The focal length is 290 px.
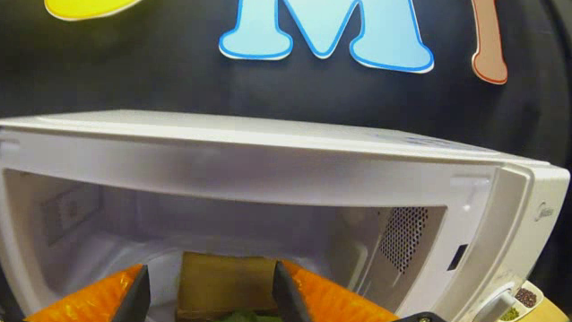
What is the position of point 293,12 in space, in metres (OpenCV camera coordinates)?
(0.025, -0.263, 0.406)

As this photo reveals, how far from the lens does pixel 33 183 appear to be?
0.480 ft

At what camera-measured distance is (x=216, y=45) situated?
41.2cm

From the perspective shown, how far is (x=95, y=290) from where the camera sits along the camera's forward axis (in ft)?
0.32

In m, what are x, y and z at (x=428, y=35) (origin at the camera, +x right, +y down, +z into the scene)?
(0.263, -0.239, 0.426)

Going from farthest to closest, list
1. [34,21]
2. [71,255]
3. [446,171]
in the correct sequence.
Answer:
[34,21]
[71,255]
[446,171]

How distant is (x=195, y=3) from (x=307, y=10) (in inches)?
7.11

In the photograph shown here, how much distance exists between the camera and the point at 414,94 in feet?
1.46

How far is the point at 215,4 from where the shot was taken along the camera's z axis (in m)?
0.40

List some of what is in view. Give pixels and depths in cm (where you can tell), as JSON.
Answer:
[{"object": "sandwich", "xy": [224, 286]}, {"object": "white microwave", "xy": [260, 164], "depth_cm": 11.9}]

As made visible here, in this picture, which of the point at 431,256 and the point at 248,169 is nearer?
the point at 248,169

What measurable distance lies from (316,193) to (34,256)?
19.9cm

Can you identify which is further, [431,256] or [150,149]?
[431,256]

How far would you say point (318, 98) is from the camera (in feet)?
1.43

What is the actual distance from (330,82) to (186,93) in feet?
0.73

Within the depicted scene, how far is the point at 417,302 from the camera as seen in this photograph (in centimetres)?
16.1

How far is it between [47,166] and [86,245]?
196mm

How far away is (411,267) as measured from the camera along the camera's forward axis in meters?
0.17
